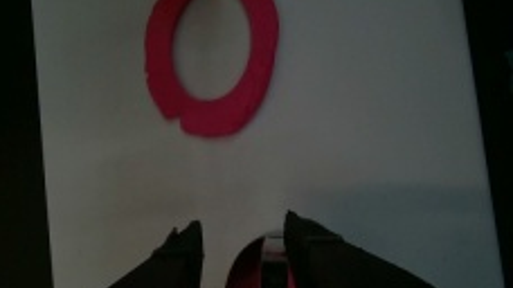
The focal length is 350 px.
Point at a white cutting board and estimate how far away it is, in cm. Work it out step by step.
Position in the image: (365, 127)
Edge pixels: (49, 186), (482, 153)
Size in pixels = √((482 - 49)² + (186 - 153)²) = 434 px
Real size ≈ 25.7 cm
Depth = focal length · real size / size in pixels = 350 · 25.7 / 434 = 20.7 cm
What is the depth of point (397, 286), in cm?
8.5
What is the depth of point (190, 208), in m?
0.213
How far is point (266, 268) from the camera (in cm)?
14.6
